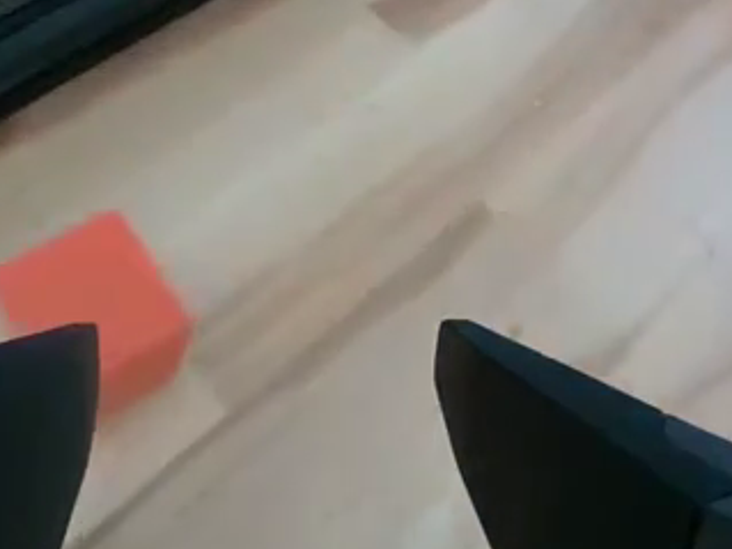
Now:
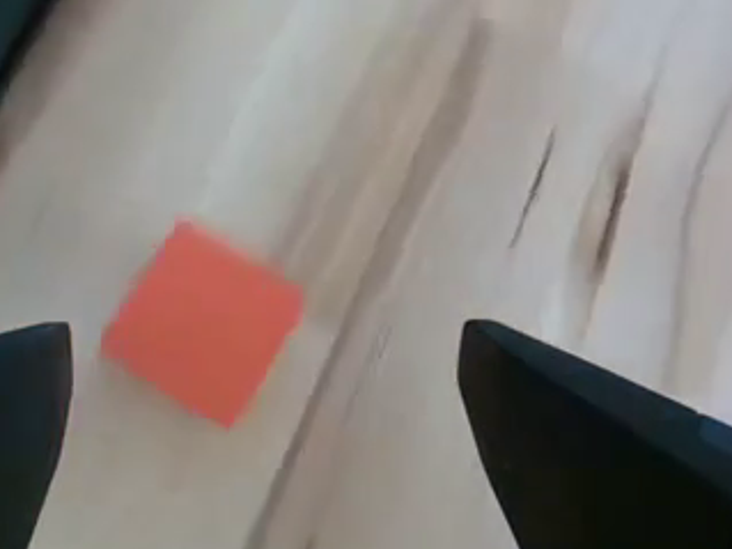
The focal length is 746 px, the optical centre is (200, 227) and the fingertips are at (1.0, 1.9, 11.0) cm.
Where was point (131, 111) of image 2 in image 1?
[141, 147]
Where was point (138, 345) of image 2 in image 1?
[20, 289]
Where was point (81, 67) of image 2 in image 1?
[122, 99]
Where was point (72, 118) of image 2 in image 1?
[88, 132]
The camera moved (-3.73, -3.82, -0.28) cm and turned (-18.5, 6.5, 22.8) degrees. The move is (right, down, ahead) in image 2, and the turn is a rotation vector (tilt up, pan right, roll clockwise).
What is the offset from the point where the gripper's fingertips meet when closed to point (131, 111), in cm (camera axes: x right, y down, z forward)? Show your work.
Match in image 1: (141, 147)
Lens distortion: small
Without the rotation = (141, 147) rotated by (18.5, -6.5, -22.8) degrees = (-33, -60)
Parallax in y = -60 - 111 = -171 px
Pixels from centre = -60 - 227 = -287 px
Depth = (focal length × move down - pixels from centre × move ahead) / parallax = (746 × (-3.82) - (-287) × (-0.28)) / (-171) = (-2849.72 - 80.36) / (-171) = -2930.08 / (-171) = 17.1 cm
Right of the camera = (x - centre x) × depth / focal length = (131 - 200) × 17.1 / 746 = -1.6 cm
Down from the camera = (y - centre y) × depth / focal length = (111 - 227) × 17.1 / 746 = -2.7 cm
From the fingertips = (right, down, depth) - fingertips = (-1.6, -2.7, 17.1) - (1.0, 1.9, 11.0) = (-2.6, -4.6, 6.1) cm
Would the fingertips close on that exact spot? no
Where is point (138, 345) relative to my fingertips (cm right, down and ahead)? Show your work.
Match in image 1: (20, 289)
Lens distortion: small
Without the rotation = (20, 289) rotated by (18.5, -6.5, -22.8) degrees = (-82, 135)
Parallax in x = -82 - 138 = -220 px
Pixels from centre = -82 - 200 = -282 px
Depth = (focal length × move right - pixels from centre × move ahead) / parallax = (746 × (-3.73) - (-282) × (-0.28)) / (-220) = (-2782.58 - 78.96) / (-220) = -2861.54 / (-220) = 13.0 cm
Right of the camera = (x - centre x) × depth / focal length = (138 - 200) × 13.0 / 746 = -1.1 cm
Down from the camera = (y - centre y) × depth / focal length = (345 - 227) × 13.0 / 746 = 2.1 cm
From the fingertips = (right, down, depth) - fingertips = (-1.1, 2.1, 13.0) - (1.0, 1.9, 11.0) = (-2.1, 0.2, 2.0) cm
Would the fingertips close on that exact spot? no
